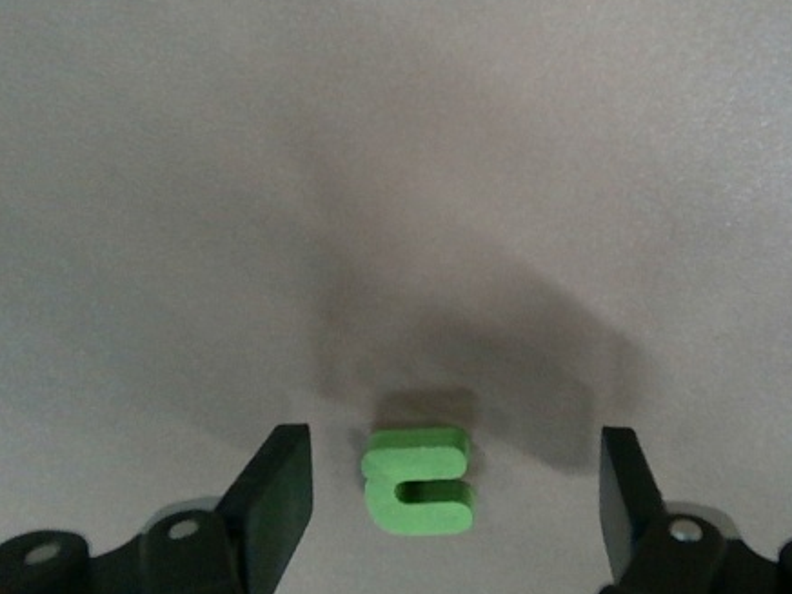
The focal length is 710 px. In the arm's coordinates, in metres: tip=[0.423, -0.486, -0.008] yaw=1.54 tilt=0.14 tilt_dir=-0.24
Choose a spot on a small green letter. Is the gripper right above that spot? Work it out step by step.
Small green letter: pixel (416, 495)
Spot straight below the gripper: (453, 482)
Error right in the image ≈ -0.009 m
Error up in the image ≈ -0.001 m
Image right, in the arm's axes = (cos(yaw), sin(yaw)) = (cos(1.54), sin(1.54)) = (0.031, 1.000)
Image up, in the arm's axes = (-sin(yaw), cos(yaw)) = (-1.000, 0.031)
Move = error right × image right + error up × image up = -0.009 × (0.031, 1.000) + (-0.001) × (-1.000, 0.031) = (0.001, -0.009) m
Target = tip + move = (0.423, -0.486) + (0.001, -0.009) = (0.424, -0.495) m
Length of the move = √(0.001² + (-0.009)²) = 0.009 m
Lined up (within 0.02 m)? 0.009 < 0.02, so yes
